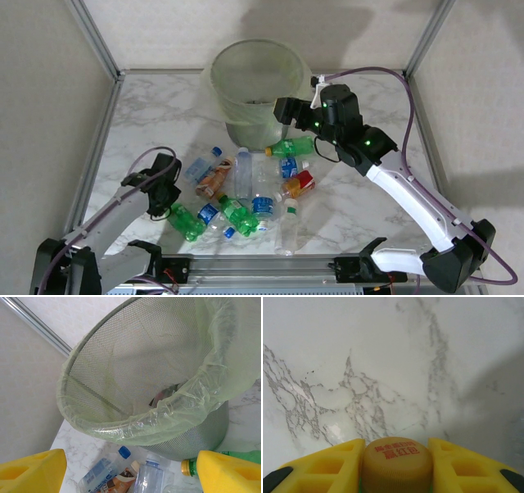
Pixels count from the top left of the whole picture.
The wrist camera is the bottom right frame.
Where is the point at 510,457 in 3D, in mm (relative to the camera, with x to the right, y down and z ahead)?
(86, 46, 136)

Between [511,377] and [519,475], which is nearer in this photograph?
[519,475]

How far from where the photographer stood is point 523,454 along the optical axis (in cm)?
13.7

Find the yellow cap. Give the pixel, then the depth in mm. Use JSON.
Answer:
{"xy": [396, 468], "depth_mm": 73}

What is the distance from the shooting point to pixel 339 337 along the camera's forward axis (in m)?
0.109

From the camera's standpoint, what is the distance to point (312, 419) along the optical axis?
11.8 cm

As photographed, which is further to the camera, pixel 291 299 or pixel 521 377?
pixel 521 377

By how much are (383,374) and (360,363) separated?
0.015 meters

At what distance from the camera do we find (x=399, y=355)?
0.114 m

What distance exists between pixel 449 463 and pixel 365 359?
74 mm

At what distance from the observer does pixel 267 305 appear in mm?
102

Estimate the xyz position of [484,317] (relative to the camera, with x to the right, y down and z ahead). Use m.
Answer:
(0.056, -0.048, 0.113)

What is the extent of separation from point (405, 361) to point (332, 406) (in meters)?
0.054

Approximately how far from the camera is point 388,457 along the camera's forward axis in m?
0.079

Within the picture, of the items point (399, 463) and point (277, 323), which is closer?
point (399, 463)

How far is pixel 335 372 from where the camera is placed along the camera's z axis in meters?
0.113

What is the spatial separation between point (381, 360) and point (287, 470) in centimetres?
7.4

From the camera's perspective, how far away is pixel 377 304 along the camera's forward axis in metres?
0.106
